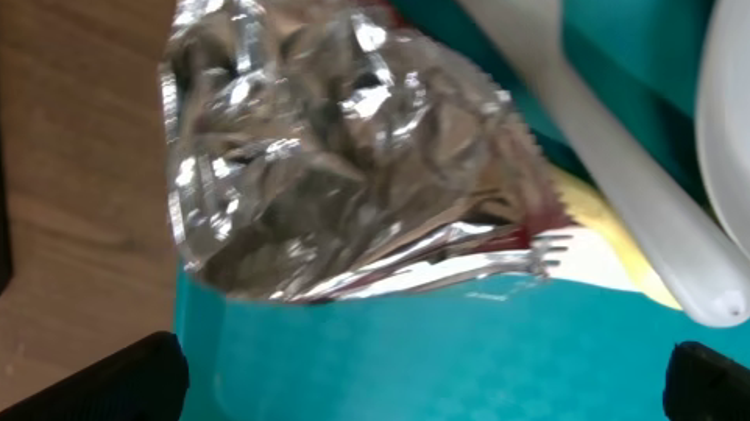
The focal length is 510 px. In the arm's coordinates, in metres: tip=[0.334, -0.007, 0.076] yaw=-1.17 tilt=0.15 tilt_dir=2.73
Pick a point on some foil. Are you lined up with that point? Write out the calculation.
Foil: pixel (295, 56)
Spot straight below the gripper: (438, 256)
Gap right in the image ≈ -0.033 m
Gap up in the image ≈ 0.043 m
Image right, in the arm's axes = (cos(yaw), sin(yaw)) = (cos(-1.17), sin(-1.17)) = (0.390, -0.921)
Image up, in the arm's axes = (-sin(yaw), cos(yaw)) = (0.921, 0.390)
Move = gap right × image right + gap up × image up = -0.033 × (0.390, -0.921) + 0.043 × (0.921, 0.390) = (0.027, 0.047) m
Target = tip + move = (0.334, -0.007) + (0.027, 0.047) = (0.361, 0.040) m
Distance to move = √(0.027² + 0.047²) = 0.054 m
Lined up (within 0.02 m)? 0.054 ≥ 0.02, so no
